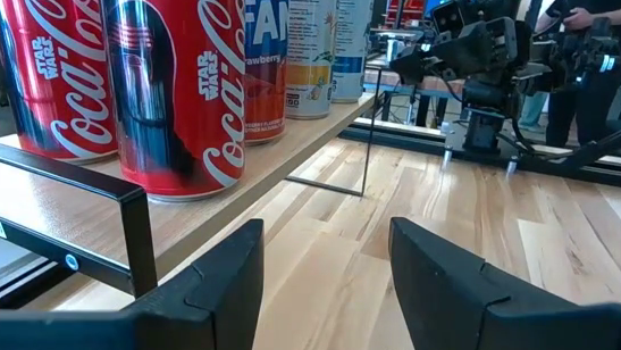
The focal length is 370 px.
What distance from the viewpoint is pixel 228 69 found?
0.557ft

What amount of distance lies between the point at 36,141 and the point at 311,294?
0.250m

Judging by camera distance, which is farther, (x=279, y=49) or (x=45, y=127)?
(x=279, y=49)

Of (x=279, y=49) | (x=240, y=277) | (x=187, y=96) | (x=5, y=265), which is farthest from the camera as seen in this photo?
(x=5, y=265)

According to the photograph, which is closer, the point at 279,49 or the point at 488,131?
the point at 279,49

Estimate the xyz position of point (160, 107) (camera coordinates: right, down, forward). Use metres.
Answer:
(-0.067, -0.030, 0.161)

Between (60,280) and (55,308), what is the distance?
37 millimetres

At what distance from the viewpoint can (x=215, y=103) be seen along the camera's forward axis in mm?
169

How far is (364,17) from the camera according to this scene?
38.5cm

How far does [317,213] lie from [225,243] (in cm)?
40.6

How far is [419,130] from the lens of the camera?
822 millimetres

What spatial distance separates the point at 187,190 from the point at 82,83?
3.57 inches

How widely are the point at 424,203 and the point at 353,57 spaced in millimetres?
243

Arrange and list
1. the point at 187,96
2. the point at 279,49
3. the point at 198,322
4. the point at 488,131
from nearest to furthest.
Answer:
the point at 198,322 < the point at 187,96 < the point at 279,49 < the point at 488,131

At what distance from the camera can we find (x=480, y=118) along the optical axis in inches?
26.81

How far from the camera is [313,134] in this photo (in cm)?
31.1

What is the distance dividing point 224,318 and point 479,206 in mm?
539

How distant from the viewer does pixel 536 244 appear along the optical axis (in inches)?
17.72

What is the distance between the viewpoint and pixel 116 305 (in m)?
0.312

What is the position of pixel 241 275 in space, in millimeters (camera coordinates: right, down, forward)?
(-14, 20, 74)

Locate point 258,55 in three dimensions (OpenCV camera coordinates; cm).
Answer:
(-3.5, -7.9, 24.1)

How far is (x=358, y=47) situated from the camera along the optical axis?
395 millimetres

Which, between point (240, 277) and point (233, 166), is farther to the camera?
point (233, 166)
